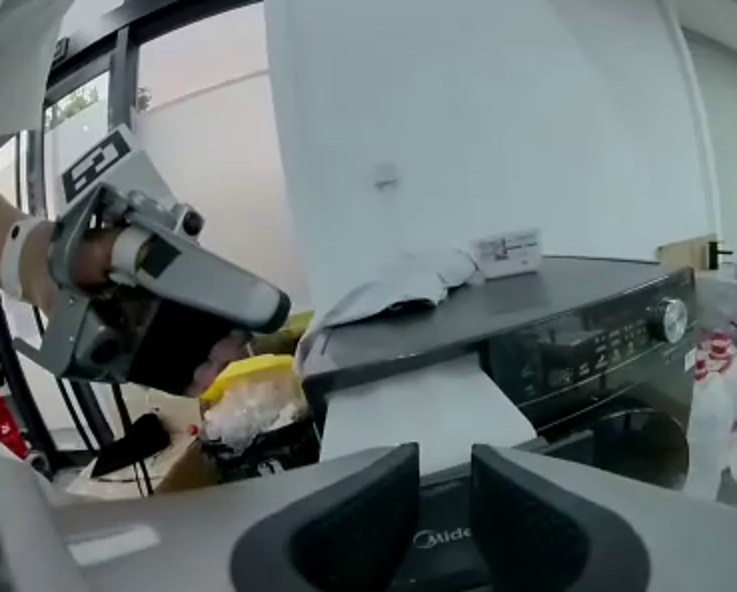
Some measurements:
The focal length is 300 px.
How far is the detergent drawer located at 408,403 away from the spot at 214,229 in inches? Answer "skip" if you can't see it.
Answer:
In the real scene, the detergent drawer located at 408,403 and the spot at 214,229 are separated by 58.5 inches, point to point.
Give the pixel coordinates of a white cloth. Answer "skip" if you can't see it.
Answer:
400,285
